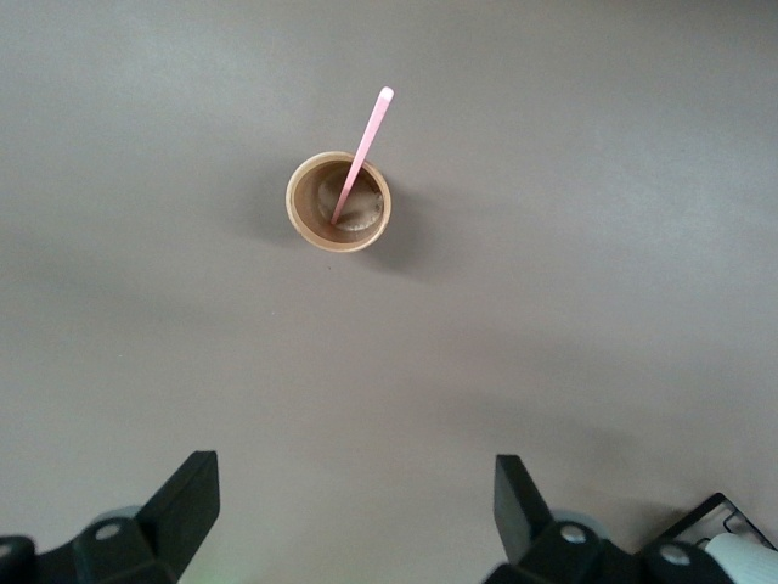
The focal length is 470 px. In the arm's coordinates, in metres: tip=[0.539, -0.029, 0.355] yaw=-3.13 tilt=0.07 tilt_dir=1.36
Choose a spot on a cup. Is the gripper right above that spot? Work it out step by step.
Cup: at (320, 201)
Where the gripper would land: (384, 287)
Error right in the image ≈ -0.063 m
Error up in the image ≈ 0.094 m
Image right, in the arm's axes = (cos(yaw), sin(yaw)) = (cos(-3.13), sin(-3.13)) = (-1.000, -0.012)
Image up, in the arm's axes = (-sin(yaw), cos(yaw)) = (0.012, -1.000)
Move = error right * image right + error up * image up = -0.063 * (-1.000, -0.012) + 0.094 * (0.012, -1.000) = (0.064, -0.093) m
Goal = tip + move = (0.539, -0.029) + (0.064, -0.093) = (0.603, -0.122) m
Length of the move = sqrt(0.064^2 + (-0.093)^2) = 0.113 m
Lined up (within 0.02 m)? 0.113 >= 0.02, so no
